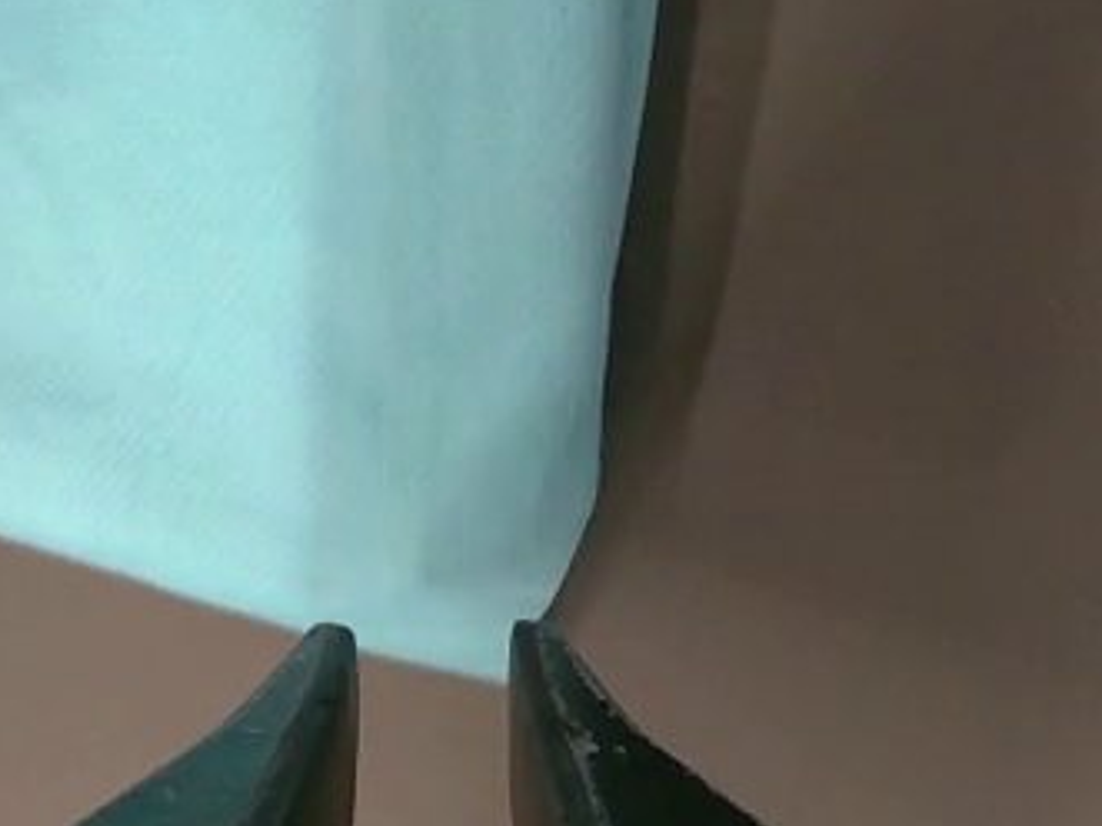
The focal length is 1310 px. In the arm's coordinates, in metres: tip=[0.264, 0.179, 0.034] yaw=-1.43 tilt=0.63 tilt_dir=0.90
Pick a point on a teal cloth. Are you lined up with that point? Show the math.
Teal cloth: pixel (51, 101)
Where the gripper would land if lowered vertically: (492, 581)
Offset right in the picture ≈ -0.056 m
Offset up in the picture ≈ 0.055 m
Picture right, in the arm's axes = (cos(yaw), sin(yaw)) = (cos(-1.43), sin(-1.43)) = (0.140, -0.990)
Picture up, in the arm's axes = (-sin(yaw), cos(yaw)) = (0.990, 0.140)
Move = offset right * picture right + offset up * picture up = -0.056 * (0.140, -0.990) + 0.055 * (0.990, 0.140) = (0.047, 0.063) m
Goal = tip + move = (0.264, 0.179) + (0.047, 0.063) = (0.311, 0.242) m
Length of the move = sqrt(0.047^2 + 0.063^2) = 0.079 m
Lined up (within 0.02 m)? 0.079 >= 0.02, so no
